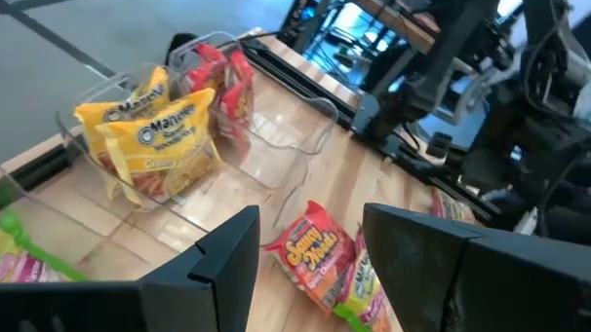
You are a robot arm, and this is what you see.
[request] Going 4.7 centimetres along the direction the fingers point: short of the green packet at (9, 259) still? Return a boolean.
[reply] True
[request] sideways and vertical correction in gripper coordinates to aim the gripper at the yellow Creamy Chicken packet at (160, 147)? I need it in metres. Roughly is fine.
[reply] Left 0.15 metres, down 0.05 metres
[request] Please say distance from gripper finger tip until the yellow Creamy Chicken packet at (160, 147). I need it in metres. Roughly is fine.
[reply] 0.30 metres
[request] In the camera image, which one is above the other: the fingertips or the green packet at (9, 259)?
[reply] The fingertips
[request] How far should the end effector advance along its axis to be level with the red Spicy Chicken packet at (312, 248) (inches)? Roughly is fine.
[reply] 10 inches
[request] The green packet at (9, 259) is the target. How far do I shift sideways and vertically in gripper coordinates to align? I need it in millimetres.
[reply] Left 222 millimetres, down 97 millimetres
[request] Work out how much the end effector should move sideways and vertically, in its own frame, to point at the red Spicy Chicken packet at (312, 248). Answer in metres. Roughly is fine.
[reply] Right 0.03 metres, down 0.20 metres
